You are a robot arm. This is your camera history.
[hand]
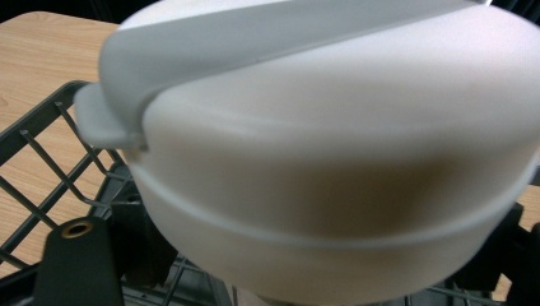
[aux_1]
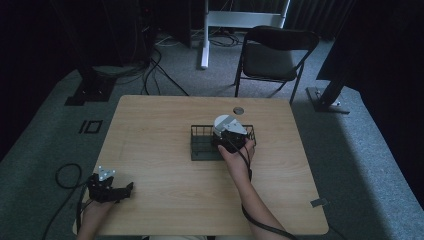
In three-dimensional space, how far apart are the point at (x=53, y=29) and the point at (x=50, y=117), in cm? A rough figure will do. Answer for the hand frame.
Approximately 38 centimetres
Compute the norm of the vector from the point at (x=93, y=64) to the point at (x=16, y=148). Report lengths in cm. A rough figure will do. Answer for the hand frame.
Approximately 27 centimetres
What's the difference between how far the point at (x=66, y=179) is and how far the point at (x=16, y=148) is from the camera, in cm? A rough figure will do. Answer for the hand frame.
Approximately 3 centimetres
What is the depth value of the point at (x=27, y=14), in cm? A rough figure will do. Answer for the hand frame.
Approximately 42 centimetres
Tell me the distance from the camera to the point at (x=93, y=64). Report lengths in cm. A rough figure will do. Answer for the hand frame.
Approximately 34 centimetres
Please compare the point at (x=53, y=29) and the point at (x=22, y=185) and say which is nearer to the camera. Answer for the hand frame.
The point at (x=22, y=185)
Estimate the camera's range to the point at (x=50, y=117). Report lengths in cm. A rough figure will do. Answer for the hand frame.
Approximately 13 centimetres
